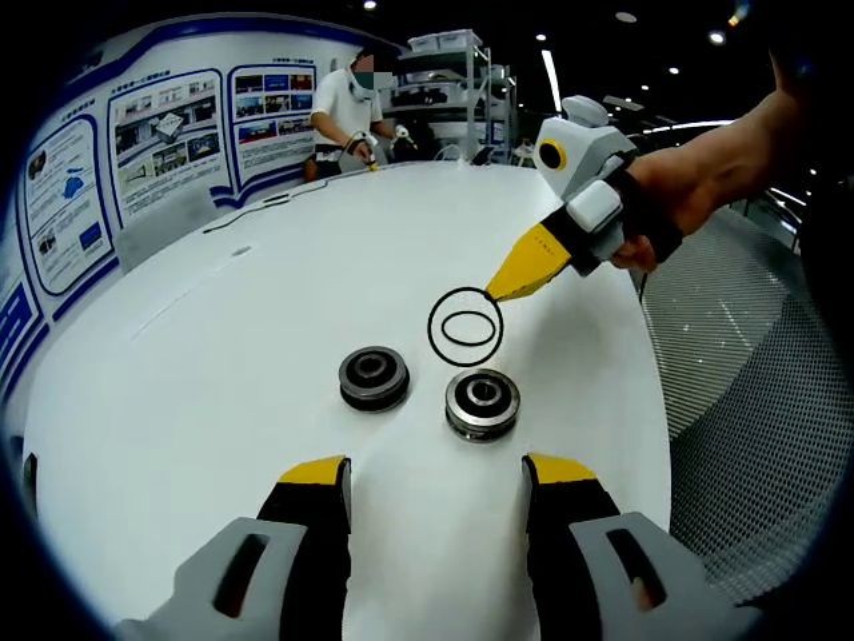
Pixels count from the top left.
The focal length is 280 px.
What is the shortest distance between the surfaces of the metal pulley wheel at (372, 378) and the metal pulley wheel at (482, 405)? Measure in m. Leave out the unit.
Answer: 0.025
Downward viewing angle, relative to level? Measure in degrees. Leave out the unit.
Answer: 37
